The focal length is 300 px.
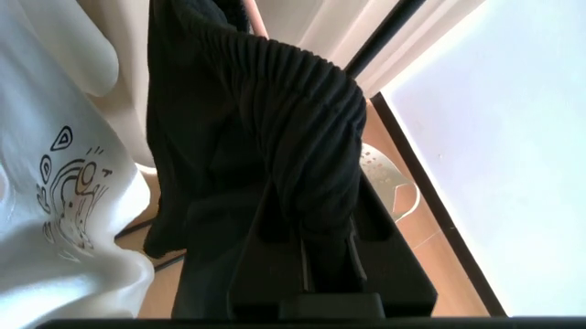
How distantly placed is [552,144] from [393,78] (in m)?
0.738

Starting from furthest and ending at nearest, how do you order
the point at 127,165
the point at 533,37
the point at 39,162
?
the point at 533,37 → the point at 127,165 → the point at 39,162

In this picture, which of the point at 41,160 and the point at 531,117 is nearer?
the point at 41,160

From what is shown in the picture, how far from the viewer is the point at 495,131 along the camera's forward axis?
3.921 feet

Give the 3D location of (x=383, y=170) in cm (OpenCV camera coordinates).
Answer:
(37.1, 2.8, 118.0)

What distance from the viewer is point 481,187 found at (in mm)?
1315

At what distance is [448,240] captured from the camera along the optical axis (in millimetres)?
1550

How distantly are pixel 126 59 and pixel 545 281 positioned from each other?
1657 mm

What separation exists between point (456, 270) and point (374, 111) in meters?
0.950

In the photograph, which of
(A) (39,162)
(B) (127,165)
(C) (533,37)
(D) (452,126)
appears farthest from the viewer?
(D) (452,126)

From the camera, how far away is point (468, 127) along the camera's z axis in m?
1.287

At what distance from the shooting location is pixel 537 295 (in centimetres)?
124.9

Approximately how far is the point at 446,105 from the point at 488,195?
1.444ft

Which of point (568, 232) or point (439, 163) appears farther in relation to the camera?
point (439, 163)

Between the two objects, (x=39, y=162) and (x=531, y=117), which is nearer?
(x=39, y=162)

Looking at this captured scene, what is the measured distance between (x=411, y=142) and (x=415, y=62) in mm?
403

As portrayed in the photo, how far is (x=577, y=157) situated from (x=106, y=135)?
138.0cm

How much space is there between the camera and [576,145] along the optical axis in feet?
3.272

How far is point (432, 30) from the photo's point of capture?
1185mm

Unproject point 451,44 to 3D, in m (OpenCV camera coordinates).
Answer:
(0.686, -0.506, 1.245)

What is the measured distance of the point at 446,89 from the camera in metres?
1.320

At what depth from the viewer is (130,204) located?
2.322ft

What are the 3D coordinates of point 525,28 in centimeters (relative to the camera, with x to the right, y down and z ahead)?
(82.0, -47.0, 102.3)
